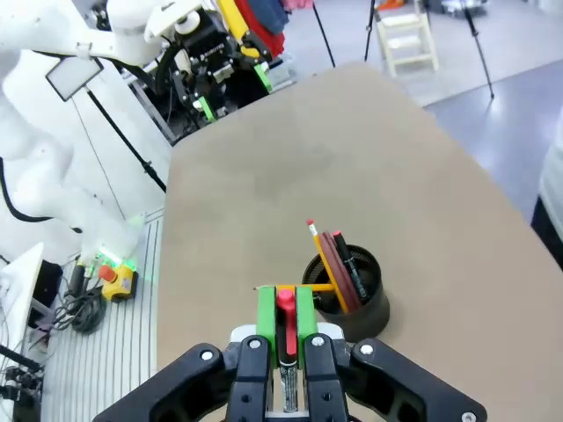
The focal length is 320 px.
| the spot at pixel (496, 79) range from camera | 1.95 m. |
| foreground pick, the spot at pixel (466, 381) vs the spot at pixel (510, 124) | The spot at pixel (466, 381). |
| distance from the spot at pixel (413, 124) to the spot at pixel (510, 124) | 1.71 m. |
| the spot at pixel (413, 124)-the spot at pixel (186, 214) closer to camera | The spot at pixel (413, 124). |
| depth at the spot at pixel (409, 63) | 2.50 m. |
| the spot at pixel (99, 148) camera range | 1.66 m. |
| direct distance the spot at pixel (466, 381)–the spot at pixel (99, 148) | 1.99 m. |
